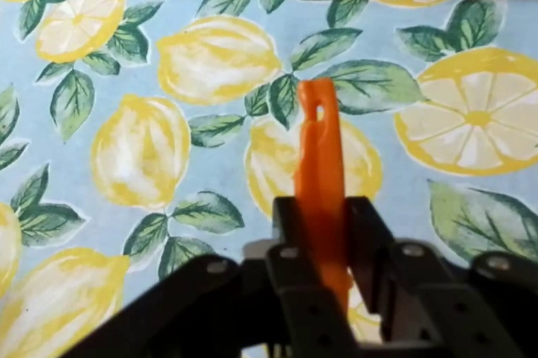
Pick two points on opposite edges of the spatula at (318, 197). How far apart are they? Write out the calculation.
True span: about 1.6 cm
Edge pixels: (295, 199), (344, 195)
Span in the image = sqrt((344 - 295)^2 + (199 - 195)^2) = 49 px
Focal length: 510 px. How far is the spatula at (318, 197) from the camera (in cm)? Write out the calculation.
Depth = focal length * true span / span in the image = 510 * 1.6 / 49 = 16.7 cm
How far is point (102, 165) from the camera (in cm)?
31.9
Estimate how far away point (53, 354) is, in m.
0.271
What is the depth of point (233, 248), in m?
0.265
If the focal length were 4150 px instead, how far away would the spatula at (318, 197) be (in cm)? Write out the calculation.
Depth = focal length * true span / span in the image = 4150 * 1.6 / 49 = 135.5 cm
